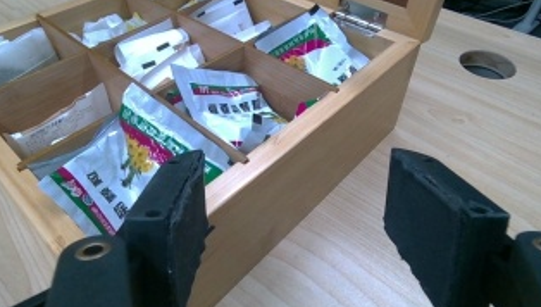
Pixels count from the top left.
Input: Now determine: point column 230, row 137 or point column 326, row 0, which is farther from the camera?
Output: point column 326, row 0
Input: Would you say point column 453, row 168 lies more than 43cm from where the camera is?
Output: no
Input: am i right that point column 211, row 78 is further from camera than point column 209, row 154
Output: yes
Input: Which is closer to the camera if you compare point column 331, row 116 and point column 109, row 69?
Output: point column 331, row 116
